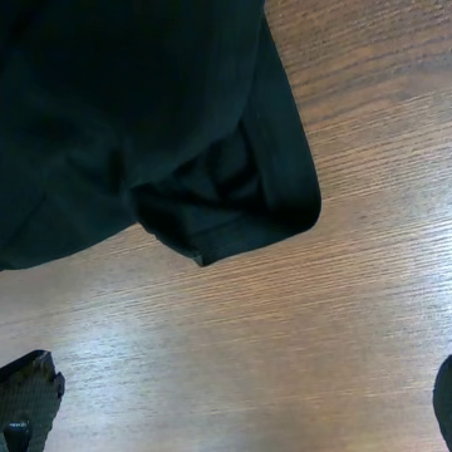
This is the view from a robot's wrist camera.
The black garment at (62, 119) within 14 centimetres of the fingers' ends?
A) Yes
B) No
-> B) No
